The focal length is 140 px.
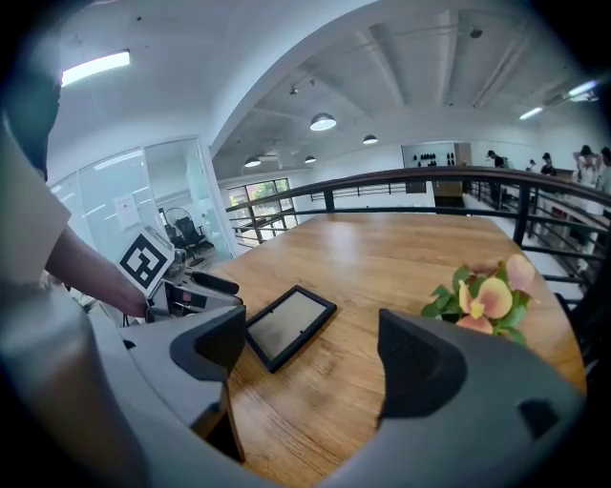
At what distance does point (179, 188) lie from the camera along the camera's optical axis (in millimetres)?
2896

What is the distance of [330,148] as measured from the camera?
17.601 ft

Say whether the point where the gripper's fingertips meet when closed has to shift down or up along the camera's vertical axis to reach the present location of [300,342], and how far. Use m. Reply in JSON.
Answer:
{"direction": "down", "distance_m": 0.104}

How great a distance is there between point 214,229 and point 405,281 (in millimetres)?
3131

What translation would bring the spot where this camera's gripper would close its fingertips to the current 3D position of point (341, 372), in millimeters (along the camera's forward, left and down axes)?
(41, -52, 120)

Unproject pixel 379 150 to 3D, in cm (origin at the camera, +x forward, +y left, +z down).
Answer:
(456.2, -271.5, -339.5)

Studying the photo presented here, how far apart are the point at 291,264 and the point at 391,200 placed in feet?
18.919

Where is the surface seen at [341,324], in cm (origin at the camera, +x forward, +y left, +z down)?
(21.8, -5.7, 14.1)

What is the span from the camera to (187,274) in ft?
0.646

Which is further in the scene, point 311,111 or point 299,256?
point 311,111

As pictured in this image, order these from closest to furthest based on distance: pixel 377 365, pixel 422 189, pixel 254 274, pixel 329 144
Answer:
pixel 377 365 < pixel 254 274 < pixel 422 189 < pixel 329 144

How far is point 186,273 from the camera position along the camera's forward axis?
20.0 cm

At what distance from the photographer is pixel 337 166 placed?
580.3 centimetres

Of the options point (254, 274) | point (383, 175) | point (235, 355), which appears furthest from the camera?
point (383, 175)

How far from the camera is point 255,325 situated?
0.237 meters

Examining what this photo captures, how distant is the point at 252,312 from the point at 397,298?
0.969 ft

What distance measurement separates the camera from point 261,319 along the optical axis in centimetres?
24.9

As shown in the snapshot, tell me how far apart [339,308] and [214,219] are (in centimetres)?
282.8

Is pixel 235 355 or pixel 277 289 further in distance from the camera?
pixel 277 289

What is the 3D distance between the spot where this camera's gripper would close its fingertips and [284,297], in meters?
0.207

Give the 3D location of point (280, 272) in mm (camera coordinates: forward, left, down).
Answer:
(412, 79, 93)

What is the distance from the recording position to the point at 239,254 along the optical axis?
101.75 inches

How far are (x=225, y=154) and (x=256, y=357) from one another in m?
5.368

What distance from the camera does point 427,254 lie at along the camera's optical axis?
0.323 meters

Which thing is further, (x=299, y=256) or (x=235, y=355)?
(x=299, y=256)

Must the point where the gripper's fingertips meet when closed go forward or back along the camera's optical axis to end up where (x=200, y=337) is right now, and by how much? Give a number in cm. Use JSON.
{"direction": "back", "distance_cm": 6.3}

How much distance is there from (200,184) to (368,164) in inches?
219.58
